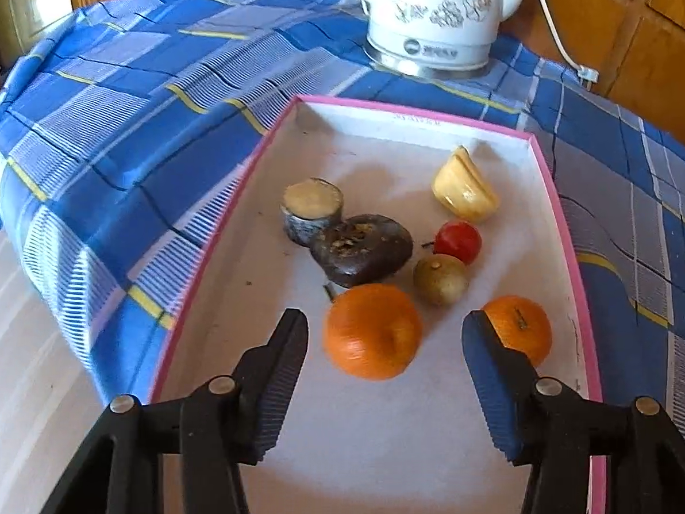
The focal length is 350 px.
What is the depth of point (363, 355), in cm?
12.9
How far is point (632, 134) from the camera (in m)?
0.369
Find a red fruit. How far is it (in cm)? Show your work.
Position in the image: (458, 239)
Endpoints: (437, 232), (480, 247)
Span in the image = √((480 − 437)² + (247 − 232)²) = 46 px
Actual span ≈ 2.6 cm
Distance from the camera = focal length × actual span / span in the image = 350 × 2.6 / 46 = 19.8 cm
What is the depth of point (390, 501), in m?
0.116
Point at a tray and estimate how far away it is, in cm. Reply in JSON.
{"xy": [381, 475], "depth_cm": 12.3}
